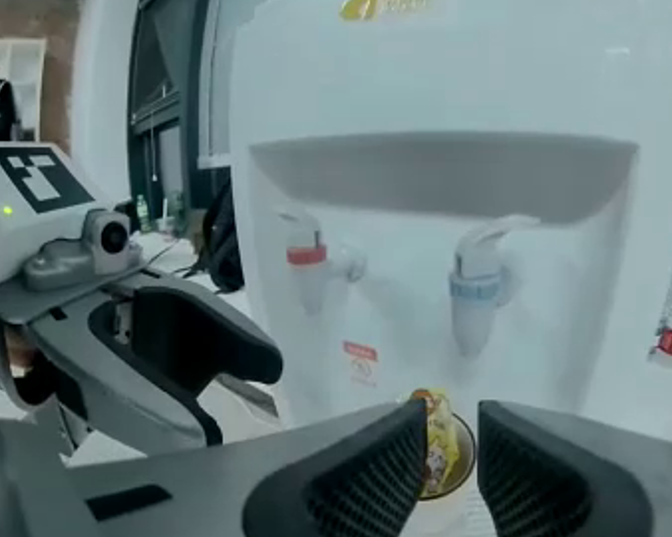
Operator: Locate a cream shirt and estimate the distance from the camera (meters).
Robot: can't see any cream shirt
Operator: Depth of pixel (197, 136) from the viewer?
Robot: 1.461 m
Operator: which is nearer, pixel (199, 245) or pixel (619, 327)
Robot: pixel (619, 327)
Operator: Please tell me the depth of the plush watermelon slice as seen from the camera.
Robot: no plush watermelon slice in view
Operator: I want to know how far the blue tap is from the camera.
Robot: 0.128 m
Operator: how far away is the red tap from the camera in this shot
Robot: 0.199 m
